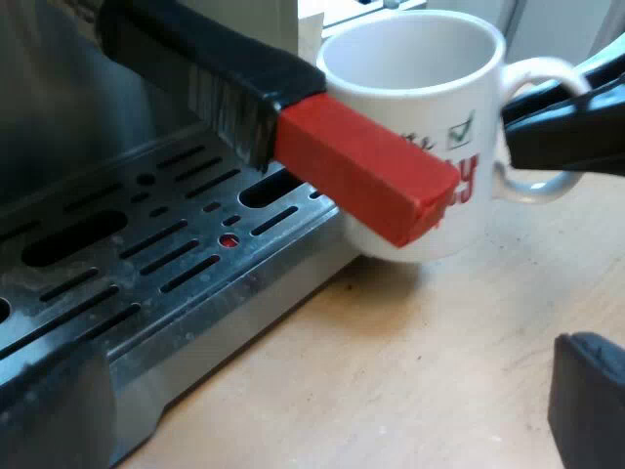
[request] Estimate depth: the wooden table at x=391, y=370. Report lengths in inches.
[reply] 13.4 inches.
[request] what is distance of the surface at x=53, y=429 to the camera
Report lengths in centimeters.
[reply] 9.3 centimeters.
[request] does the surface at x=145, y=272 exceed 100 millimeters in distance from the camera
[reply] Yes.
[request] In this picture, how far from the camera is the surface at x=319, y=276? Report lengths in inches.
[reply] 13.6 inches.
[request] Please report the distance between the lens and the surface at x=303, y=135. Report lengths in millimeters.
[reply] 150 millimeters.
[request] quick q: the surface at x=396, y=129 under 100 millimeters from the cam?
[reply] No.
